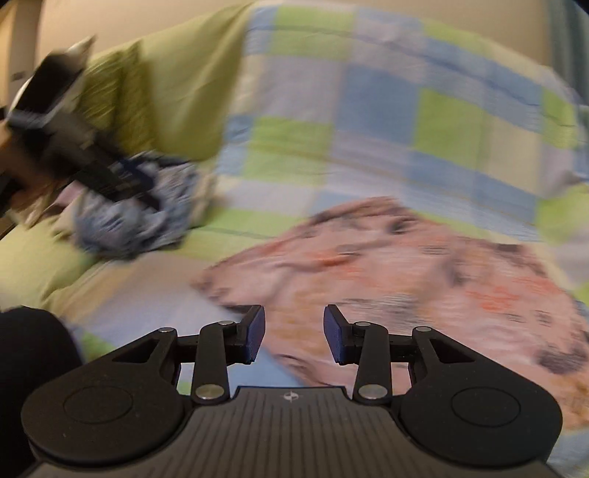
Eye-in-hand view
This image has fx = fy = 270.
point (236, 26) or point (336, 343) nearer camera	point (336, 343)
point (129, 243) depth value	32.4 cm
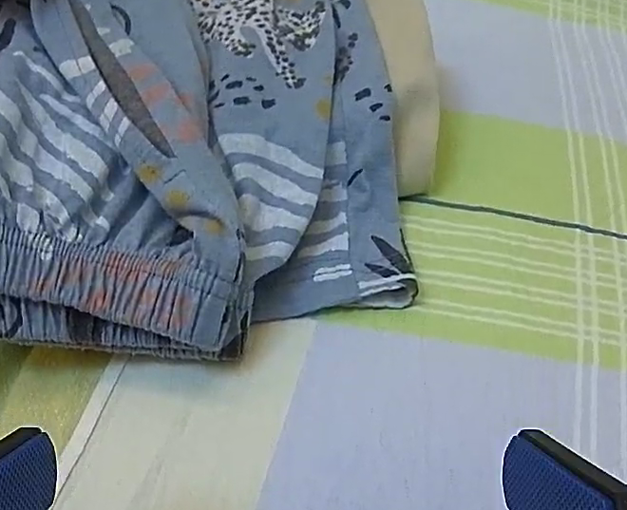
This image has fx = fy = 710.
point (476, 252) or point (408, 375) nearer camera	point (408, 375)
point (280, 122) depth value	28.4 cm
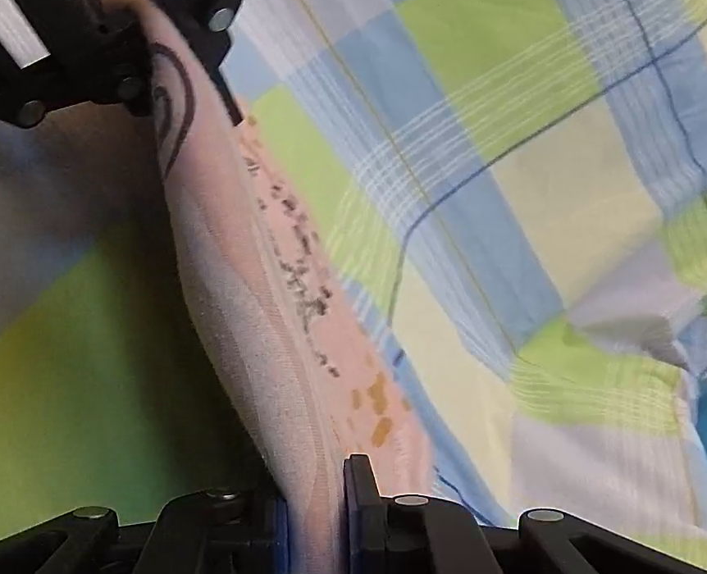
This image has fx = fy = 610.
point (87, 277) or point (18, 448) nearer camera	point (18, 448)
point (27, 554) depth value	7.2 cm
